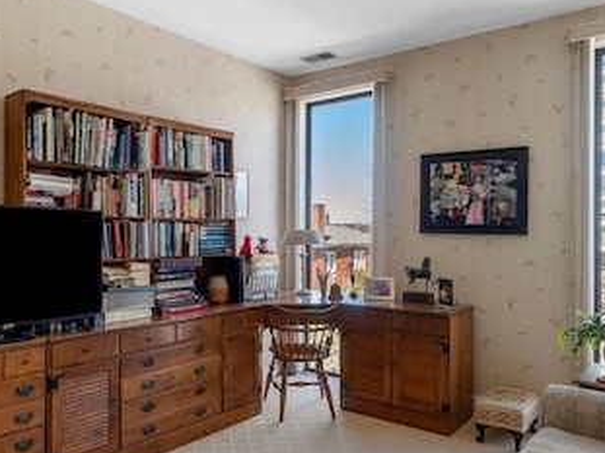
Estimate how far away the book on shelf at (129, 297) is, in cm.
308.6
